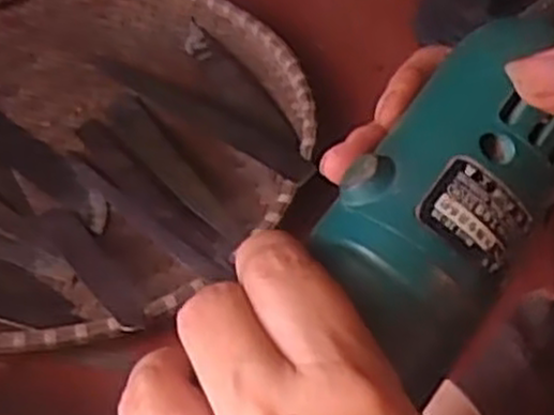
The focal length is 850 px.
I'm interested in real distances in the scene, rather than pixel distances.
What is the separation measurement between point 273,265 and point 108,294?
0.339 metres

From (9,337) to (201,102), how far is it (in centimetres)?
22.8

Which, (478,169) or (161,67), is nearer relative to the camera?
(478,169)

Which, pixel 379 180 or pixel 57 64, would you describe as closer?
pixel 379 180

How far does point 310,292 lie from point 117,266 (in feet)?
1.205

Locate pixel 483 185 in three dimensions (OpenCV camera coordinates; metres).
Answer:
(0.054, -0.006, 0.219)

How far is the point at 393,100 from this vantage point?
0.249 metres

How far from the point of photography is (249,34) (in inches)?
26.70

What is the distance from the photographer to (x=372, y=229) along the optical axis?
0.218 meters

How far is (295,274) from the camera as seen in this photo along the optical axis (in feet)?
0.664

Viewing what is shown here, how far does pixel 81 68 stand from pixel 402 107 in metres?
0.473

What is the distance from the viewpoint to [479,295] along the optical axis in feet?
0.728

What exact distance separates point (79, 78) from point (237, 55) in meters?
0.124

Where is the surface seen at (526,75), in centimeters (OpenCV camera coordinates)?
(6.3, -3.4, 21.2)

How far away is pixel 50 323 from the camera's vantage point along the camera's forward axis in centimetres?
51.3

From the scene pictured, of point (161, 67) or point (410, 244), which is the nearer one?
point (410, 244)

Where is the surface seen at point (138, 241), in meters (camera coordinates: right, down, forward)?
(-0.089, 0.022, 0.556)

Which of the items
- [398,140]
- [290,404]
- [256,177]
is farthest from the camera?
[256,177]

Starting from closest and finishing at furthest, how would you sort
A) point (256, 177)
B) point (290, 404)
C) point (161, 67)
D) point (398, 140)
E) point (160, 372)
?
1. point (290, 404)
2. point (160, 372)
3. point (398, 140)
4. point (256, 177)
5. point (161, 67)

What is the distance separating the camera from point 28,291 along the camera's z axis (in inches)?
21.12

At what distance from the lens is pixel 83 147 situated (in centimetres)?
61.8

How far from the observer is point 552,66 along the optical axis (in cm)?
21.4

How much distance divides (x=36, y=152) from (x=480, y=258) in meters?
0.462
